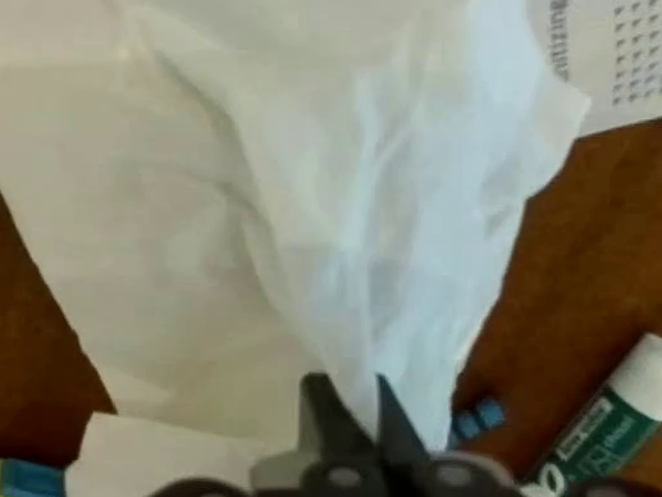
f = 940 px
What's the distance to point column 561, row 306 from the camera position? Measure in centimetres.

Point column 561, row 306 sits about 26.6 centimetres away.

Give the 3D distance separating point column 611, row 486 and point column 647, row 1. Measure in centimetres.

About 13.8 centimetres, straight-line.

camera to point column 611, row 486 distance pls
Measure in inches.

About 5.1 inches from the camera.

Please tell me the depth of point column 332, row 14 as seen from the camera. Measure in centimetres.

About 15.1 centimetres.

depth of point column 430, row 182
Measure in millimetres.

Point column 430, row 182 sits about 159 millimetres away.

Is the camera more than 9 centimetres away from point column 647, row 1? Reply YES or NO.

YES.

